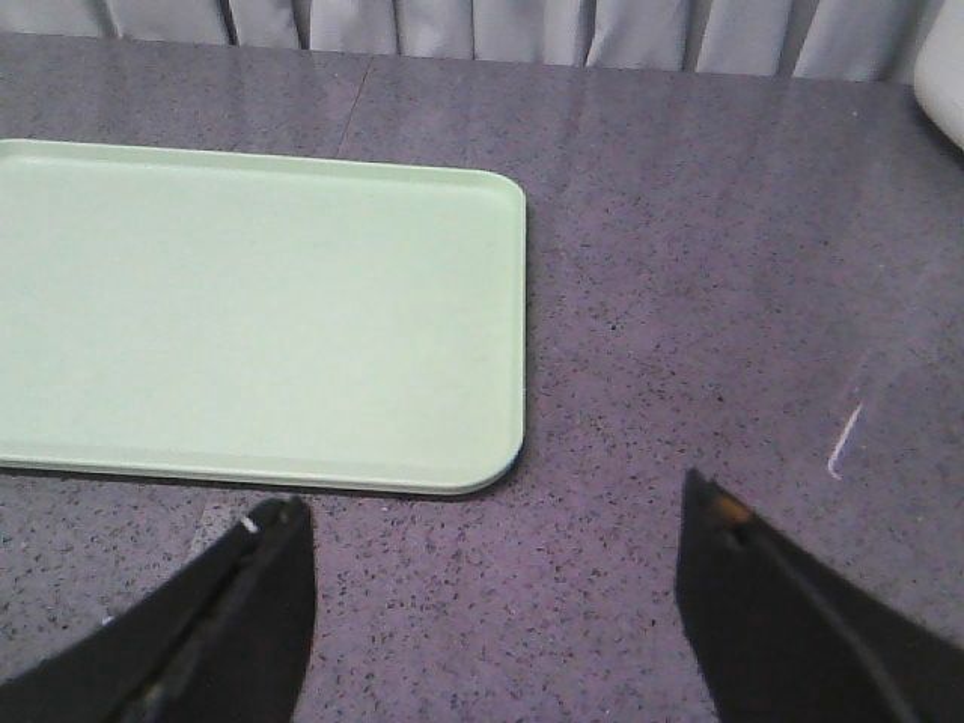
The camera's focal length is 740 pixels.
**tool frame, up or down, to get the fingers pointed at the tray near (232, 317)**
Down.

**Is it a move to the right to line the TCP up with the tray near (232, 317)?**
No.

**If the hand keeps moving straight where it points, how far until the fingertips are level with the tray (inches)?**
About 10.9 in.

